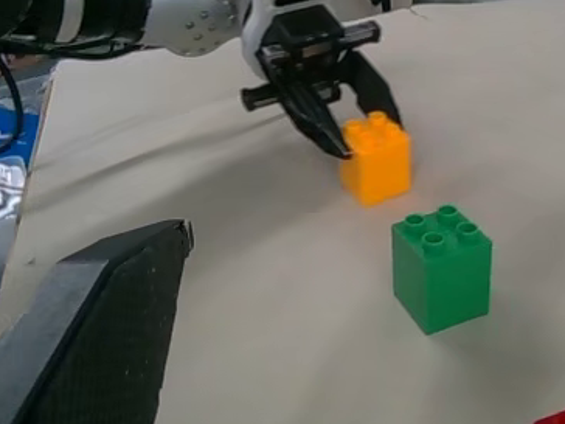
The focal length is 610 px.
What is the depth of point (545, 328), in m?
0.253
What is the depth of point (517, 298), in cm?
27.0
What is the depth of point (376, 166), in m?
0.340
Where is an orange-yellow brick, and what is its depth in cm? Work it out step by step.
Position in the image: (374, 174)
Opposite edges: (375, 112), (375, 202)
Span in pixels = 202 - 112 = 90 px
Physical span ≈ 5.2 cm
Distance = focal length × physical span / span in pixels = 610 × 5.2 / 90 = 35.2 cm
